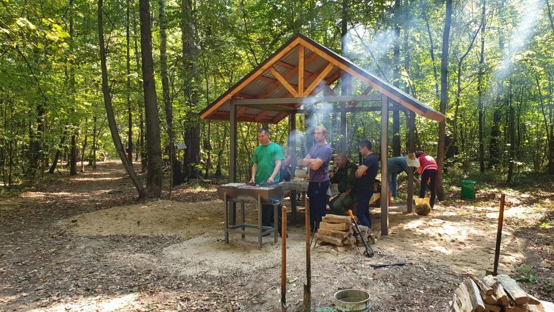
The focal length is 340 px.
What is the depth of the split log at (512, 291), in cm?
301.0
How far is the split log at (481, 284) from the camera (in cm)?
316.2
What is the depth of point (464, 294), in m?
3.074
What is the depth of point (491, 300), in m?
2.936
